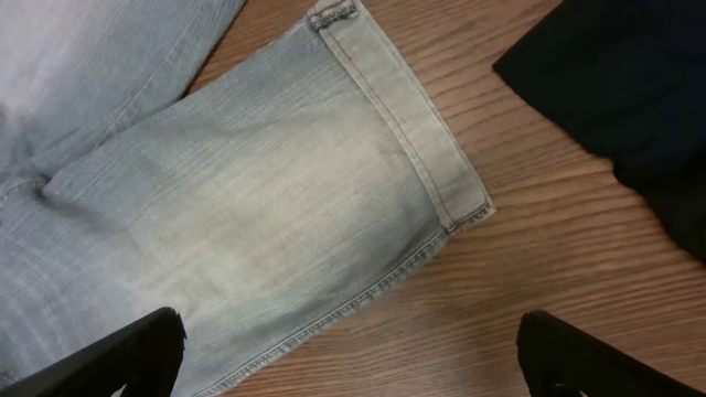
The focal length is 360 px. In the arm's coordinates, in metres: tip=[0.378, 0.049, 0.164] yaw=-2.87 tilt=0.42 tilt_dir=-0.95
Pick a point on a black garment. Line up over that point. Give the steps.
Black garment: at (603, 66)
Going straight down, the gripper lands at: (386, 236)
Error right in the picture ~ 0.139 m
Error up in the picture ~ 0.114 m
Picture right, in the arm's axes = (cos(yaw), sin(yaw)) = (cos(-2.87), sin(-2.87)) = (-0.963, -0.268)
Picture up, in the arm's axes = (-sin(yaw), cos(yaw)) = (0.268, -0.963)
Move = error right * picture right + error up * picture up = 0.139 * (-0.963, -0.268) + 0.114 * (0.268, -0.963) = (-0.103, -0.147) m
New position = tip + move = (0.378, 0.049) + (-0.103, -0.147) = (0.275, -0.098) m
Length of the move = sqrt((-0.103)**2 + (-0.147)**2) = 0.179 m
Lined up to begin with (within 0.02 m)? 0.179 >= 0.02, so no
